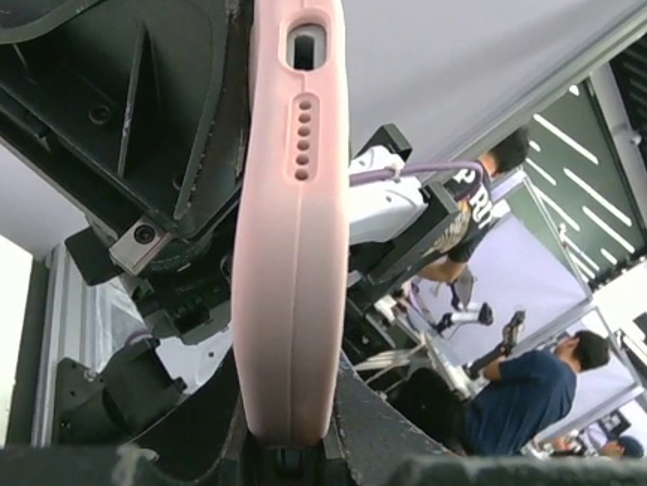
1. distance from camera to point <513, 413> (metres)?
2.83 metres
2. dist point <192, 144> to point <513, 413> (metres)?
2.96 metres
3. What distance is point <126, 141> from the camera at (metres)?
0.15 metres
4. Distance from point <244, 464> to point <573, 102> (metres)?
4.61 metres
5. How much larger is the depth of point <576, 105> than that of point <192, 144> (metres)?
4.08 metres
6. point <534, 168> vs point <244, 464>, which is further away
point <534, 168>
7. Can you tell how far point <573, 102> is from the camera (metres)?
4.23 metres
